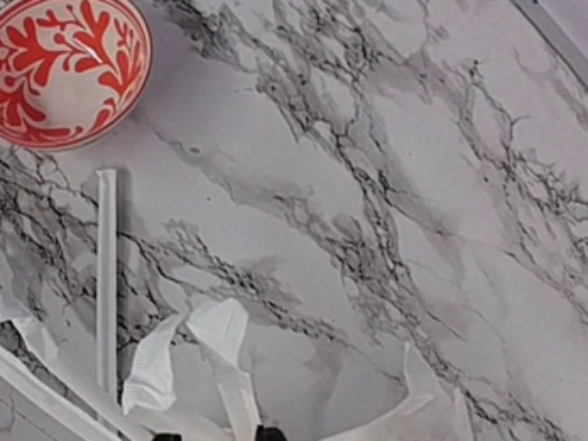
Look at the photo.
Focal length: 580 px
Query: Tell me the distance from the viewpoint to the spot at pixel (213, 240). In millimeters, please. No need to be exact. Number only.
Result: 350
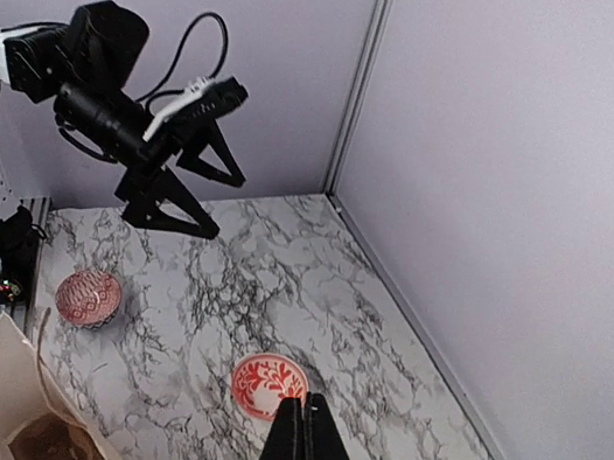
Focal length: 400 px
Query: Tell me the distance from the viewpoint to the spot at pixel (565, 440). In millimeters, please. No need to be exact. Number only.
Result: 483
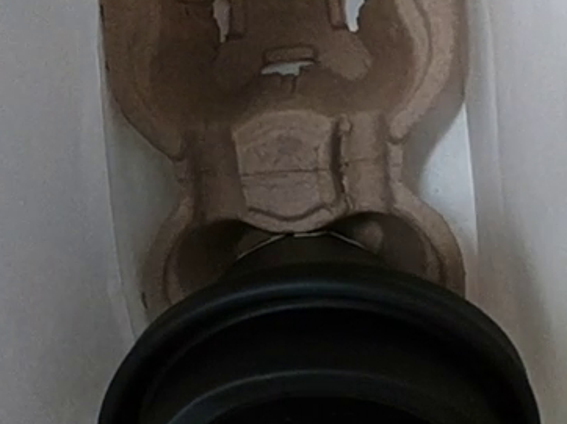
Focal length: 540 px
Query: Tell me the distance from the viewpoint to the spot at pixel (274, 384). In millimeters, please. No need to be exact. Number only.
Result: 75
